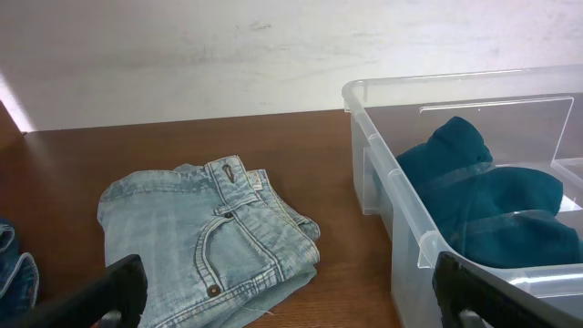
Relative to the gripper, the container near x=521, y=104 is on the right.
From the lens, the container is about 357 mm away.
